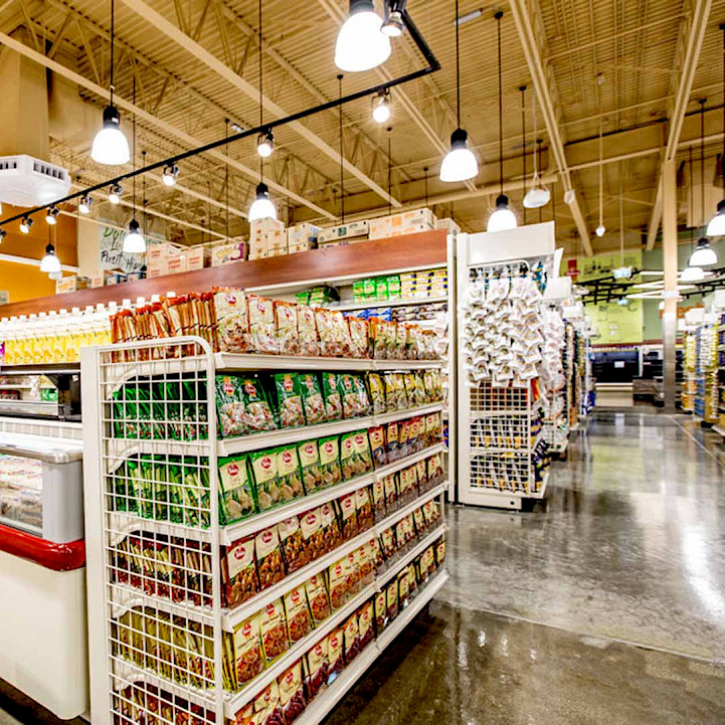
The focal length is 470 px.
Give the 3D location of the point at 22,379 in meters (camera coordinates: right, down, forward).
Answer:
(-3.17, 0.16, 4.36)

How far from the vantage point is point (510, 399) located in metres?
4.59

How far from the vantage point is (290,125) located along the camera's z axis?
834 centimetres

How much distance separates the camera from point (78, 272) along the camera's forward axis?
41.3ft

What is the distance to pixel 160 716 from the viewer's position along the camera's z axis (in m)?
1.57

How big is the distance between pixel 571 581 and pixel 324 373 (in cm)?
233

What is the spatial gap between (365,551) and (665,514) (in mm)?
3691

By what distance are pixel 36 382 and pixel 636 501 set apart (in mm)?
5807

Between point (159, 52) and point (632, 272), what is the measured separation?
14887 millimetres

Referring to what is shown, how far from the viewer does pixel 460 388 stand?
15.9ft

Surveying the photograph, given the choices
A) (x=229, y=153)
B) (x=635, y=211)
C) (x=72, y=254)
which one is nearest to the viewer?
(x=229, y=153)

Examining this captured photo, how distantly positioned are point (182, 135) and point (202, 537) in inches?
314

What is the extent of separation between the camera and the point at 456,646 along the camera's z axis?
234cm

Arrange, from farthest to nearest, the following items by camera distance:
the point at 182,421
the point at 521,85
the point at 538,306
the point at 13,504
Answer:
1. the point at 521,85
2. the point at 538,306
3. the point at 13,504
4. the point at 182,421

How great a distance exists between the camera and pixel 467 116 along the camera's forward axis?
9.23 meters

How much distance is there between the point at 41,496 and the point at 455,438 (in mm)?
3766

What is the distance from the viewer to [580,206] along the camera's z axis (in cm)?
1484

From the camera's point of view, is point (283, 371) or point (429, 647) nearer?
point (283, 371)

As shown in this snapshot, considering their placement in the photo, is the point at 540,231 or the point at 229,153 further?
the point at 229,153

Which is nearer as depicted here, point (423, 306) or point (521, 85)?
point (423, 306)

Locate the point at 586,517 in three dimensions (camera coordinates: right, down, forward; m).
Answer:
(2.12, 1.46, 4.41)

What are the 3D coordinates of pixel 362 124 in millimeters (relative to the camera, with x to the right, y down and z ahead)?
(0, -4810, 9438)

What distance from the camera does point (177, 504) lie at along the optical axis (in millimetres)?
1508
